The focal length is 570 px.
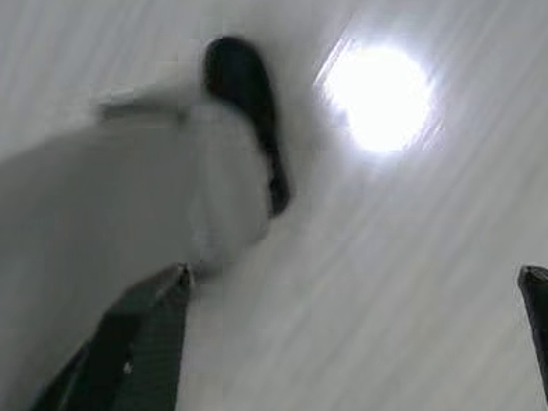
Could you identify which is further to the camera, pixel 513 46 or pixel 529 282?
pixel 513 46

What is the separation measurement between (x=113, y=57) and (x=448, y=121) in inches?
14.49

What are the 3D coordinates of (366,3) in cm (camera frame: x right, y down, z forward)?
(9.8, -21.2, 58.6)

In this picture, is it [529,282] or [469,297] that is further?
[469,297]

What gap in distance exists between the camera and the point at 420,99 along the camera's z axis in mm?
595

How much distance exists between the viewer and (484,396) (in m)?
0.644

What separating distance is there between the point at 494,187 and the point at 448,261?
0.315 feet

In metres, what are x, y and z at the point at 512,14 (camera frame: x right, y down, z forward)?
(0.250, -0.200, 0.573)

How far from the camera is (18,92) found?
2.089ft

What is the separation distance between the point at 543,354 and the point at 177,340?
67 mm

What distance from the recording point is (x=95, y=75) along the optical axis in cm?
62.5

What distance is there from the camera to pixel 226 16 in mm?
603

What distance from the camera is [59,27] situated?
621 mm

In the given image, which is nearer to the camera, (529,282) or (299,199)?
(529,282)

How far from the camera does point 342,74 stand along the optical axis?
1.967ft

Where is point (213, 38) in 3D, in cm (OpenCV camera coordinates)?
(-6.3, -17.8, 60.7)

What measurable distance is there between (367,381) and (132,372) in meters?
0.618

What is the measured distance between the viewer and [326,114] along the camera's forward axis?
0.609 meters

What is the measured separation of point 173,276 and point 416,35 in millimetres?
544

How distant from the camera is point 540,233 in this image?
1.991 feet

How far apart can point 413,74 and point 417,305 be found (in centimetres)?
25.8
